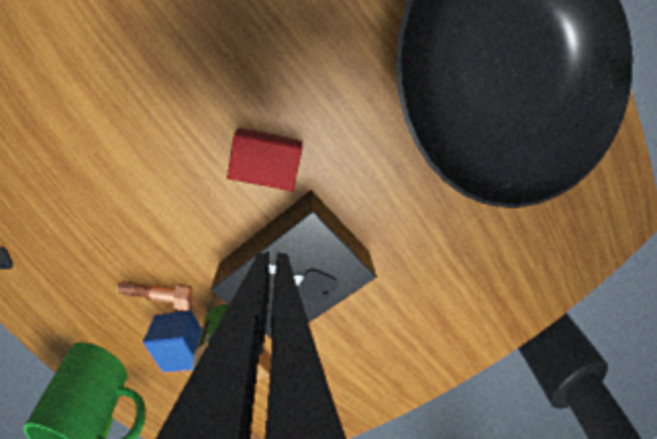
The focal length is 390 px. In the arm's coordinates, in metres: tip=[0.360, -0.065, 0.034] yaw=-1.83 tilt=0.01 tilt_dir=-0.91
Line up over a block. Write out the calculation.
Block: pixel (264, 160)
Spot straight below the gripper: (283, 174)
Error right in the image ≈ -0.012 m
Error up in the image ≈ 0.010 m
Image right, in the arm's axes = (cos(yaw), sin(yaw)) = (cos(-1.83), sin(-1.83)) = (-0.256, -0.967)
Image up, in the arm's axes = (-sin(yaw), cos(yaw)) = (0.967, -0.256)
Move = error right × image right + error up × image up = -0.012 × (-0.256, -0.967) + 0.010 × (0.967, -0.256) = (0.013, 0.009) m
New position = tip + move = (0.360, -0.065) + (0.013, 0.009) = (0.373, -0.056) m
Distance to move = √(0.013² + 0.009²) = 0.016 m
Lined up before moving (within 0.02 m)? 0.016 < 0.02, so yes
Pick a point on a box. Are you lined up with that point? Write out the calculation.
Box: pixel (305, 252)
Spot straight below the gripper: (283, 174)
Error right in the image ≈ 0.014 m
Error up in the image ≈ -0.047 m
Image right, in the arm's axes = (cos(yaw), sin(yaw)) = (cos(-1.83), sin(-1.83)) = (-0.256, -0.967)
Image up, in the arm's axes = (-sin(yaw), cos(yaw)) = (0.967, -0.256)
Move = error right × image right + error up × image up = 0.014 × (-0.256, -0.967) + (-0.047) × (0.967, -0.256) = (-0.049, -0.002) m
New position = tip + move = (0.360, -0.065) + (-0.049, -0.002) = (0.311, -0.067) m
Distance to move = √((-0.049)² + (-0.002)²) = 0.049 m
Lined up (within 0.02 m)? 0.049 ≥ 0.02, so no
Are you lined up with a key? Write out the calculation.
Key: pixel (313, 284)
Spot straight below the gripper: (283, 174)
Error right in the image ≈ 0.020 m
Error up in the image ≈ -0.071 m
Image right, in the arm's axes = (cos(yaw), sin(yaw)) = (cos(-1.83), sin(-1.83)) = (-0.256, -0.967)
Image up, in the arm's axes = (-sin(yaw), cos(yaw)) = (0.967, -0.256)
Move = error right × image right + error up × image up = 0.020 × (-0.256, -0.967) + (-0.071) × (0.967, -0.256) = (-0.074, -0.001) m
New position = tip + move = (0.360, -0.065) + (-0.074, -0.001) = (0.286, -0.066) m
Distance to move = √((-0.074)² + (-0.001)²) = 0.074 m
Lined up (within 0.02 m)? 0.074 ≥ 0.02, so no
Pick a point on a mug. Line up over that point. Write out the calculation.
Mug: pixel (82, 407)
Spot straight below the gripper: (283, 174)
Error right in the image ≈ -0.181 m
Error up in the image ≈ -0.201 m
Image right, in the arm's axes = (cos(yaw), sin(yaw)) = (cos(-1.83), sin(-1.83)) = (-0.256, -0.967)
Image up, in the arm's axes = (-sin(yaw), cos(yaw)) = (0.967, -0.256)
Move = error right × image right + error up × image up = -0.181 × (-0.256, -0.967) + (-0.201) × (0.967, -0.256) = (-0.148, 0.226) m
New position = tip + move = (0.360, -0.065) + (-0.148, 0.226) = (0.212, 0.161) m
Distance to move = √((-0.148)² + 0.226²) = 0.270 m
Lined up before moving (within 0.02 m)? 0.270 ≥ 0.02, so no
